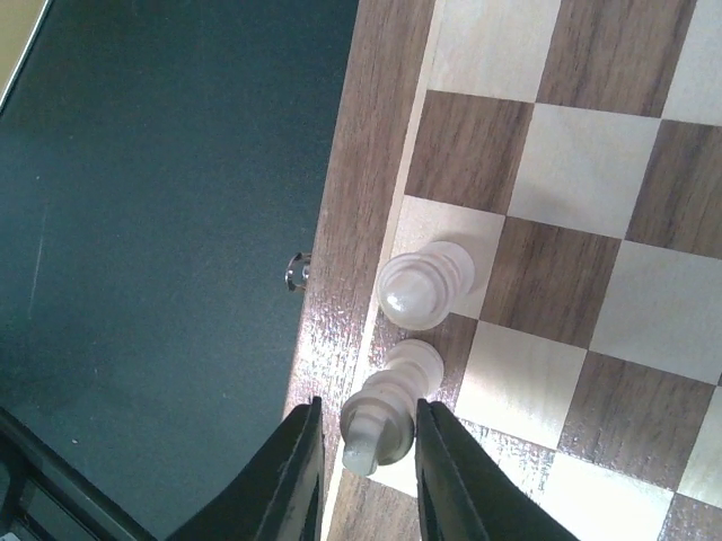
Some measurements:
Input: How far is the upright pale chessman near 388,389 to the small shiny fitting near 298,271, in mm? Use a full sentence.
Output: From the upright pale chessman near 388,389 to the small shiny fitting near 298,271 it is 66 mm.
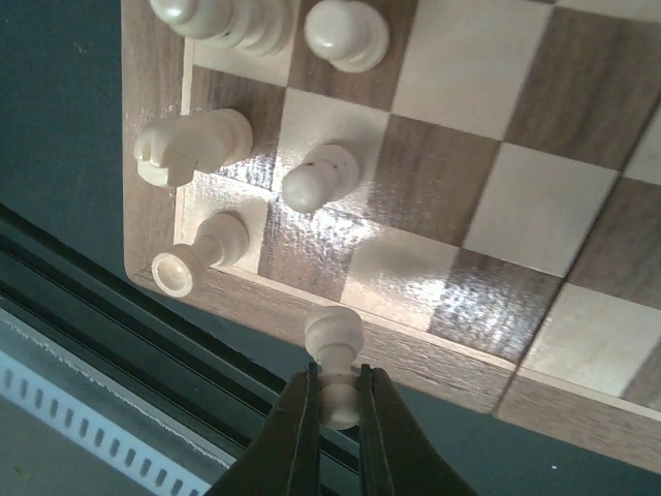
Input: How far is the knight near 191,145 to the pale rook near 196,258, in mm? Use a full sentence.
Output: From the knight near 191,145 to the pale rook near 196,258 it is 32 mm.
